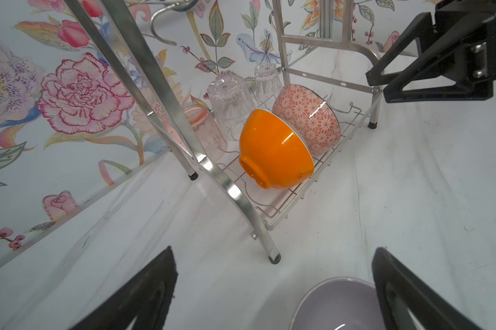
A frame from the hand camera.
<question>Gripper-to-pink-patterned bowl at (310,118) alignment offset, please. I need it in cm.</question>
<answer>Approximately 5.0 centimetres right and 0.1 centimetres up.</answer>
<question>side-to-side offset of the orange bowl at (276,152) from fingertips
I need it in cm.</question>
<answer>My estimate is 0.5 centimetres right.</answer>
<question>how far is the hand from the dish rack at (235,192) at the finger tips
I need it in cm.</question>
<answer>10.5 centimetres from the fingertips.</answer>
<question>How far forward must the end effector still travel before its fingertips draw even with the orange bowl at (276,152), in cm?</question>
<answer>14.6 centimetres ahead.</answer>
